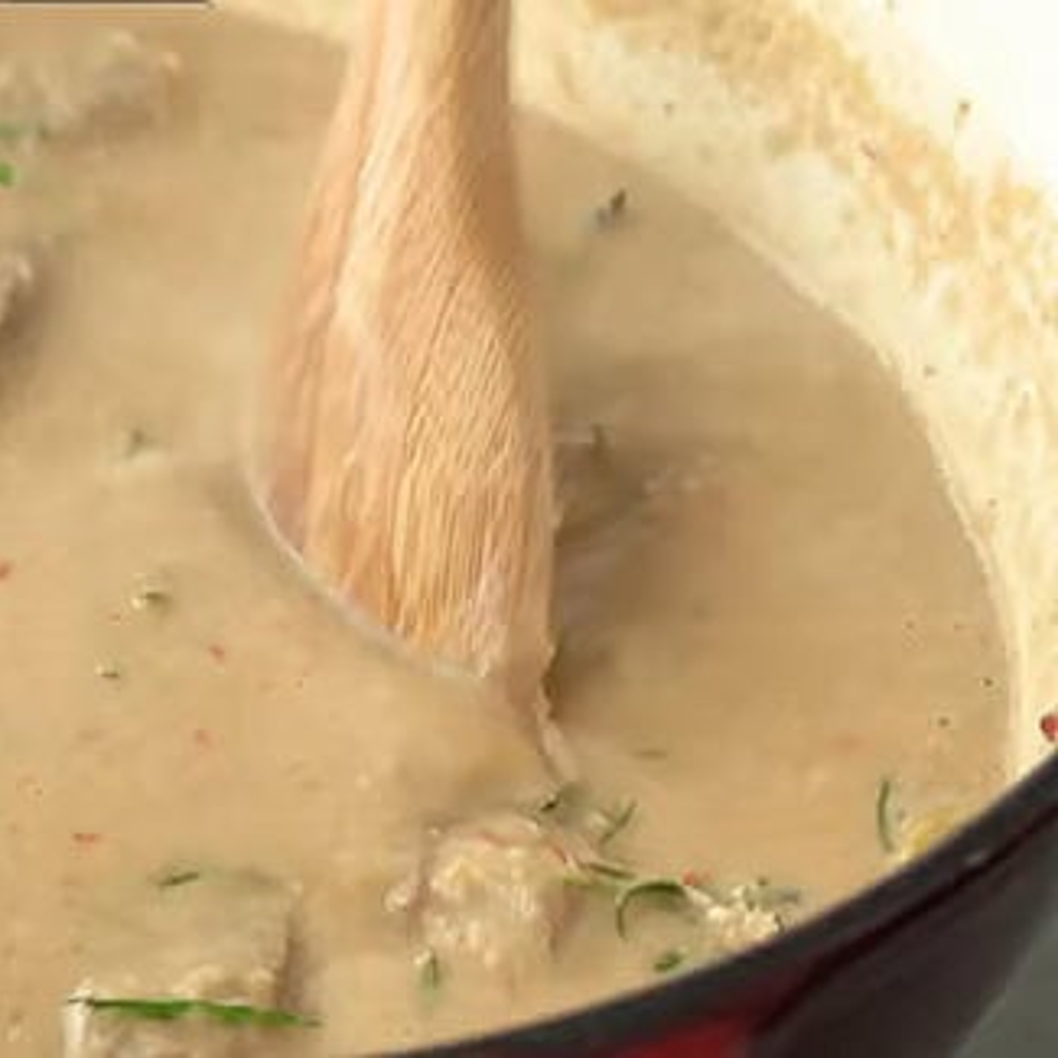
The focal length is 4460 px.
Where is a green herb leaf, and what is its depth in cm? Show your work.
Location: (200, 1014)
Edges: (69, 1001), (317, 1020)
Size in pixels = √((317 - 69)² + (1020 - 1001)²) = 249 px
Actual size ≈ 2.9 cm
Depth = focal length × actual size / size in pixels = 4460 × 2.9 / 249 = 51.9 cm
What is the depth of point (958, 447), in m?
0.634
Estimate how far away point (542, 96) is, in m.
0.692
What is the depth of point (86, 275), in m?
0.640
